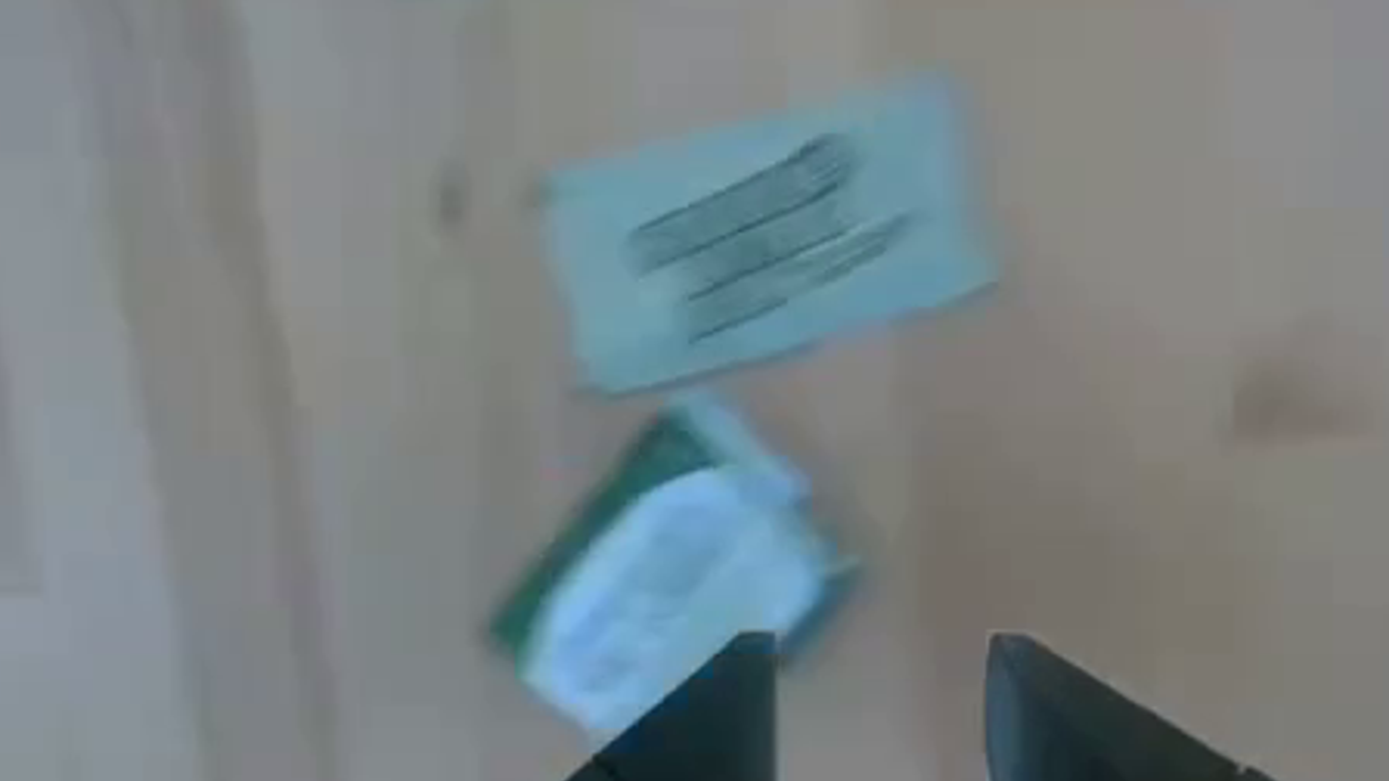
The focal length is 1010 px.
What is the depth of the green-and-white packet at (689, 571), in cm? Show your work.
Physical size ≈ 5.2 cm
Opposite edges: (559, 711), (789, 464)
Apparent size = √((789 − 559)² + (711 − 464)²) = 338 px
Distance from the camera = focal length × physical size / apparent size = 1010 × 5.2 / 338 = 15.5 cm
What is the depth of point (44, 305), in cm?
15.7
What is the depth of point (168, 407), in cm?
15.7
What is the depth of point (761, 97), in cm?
14.3
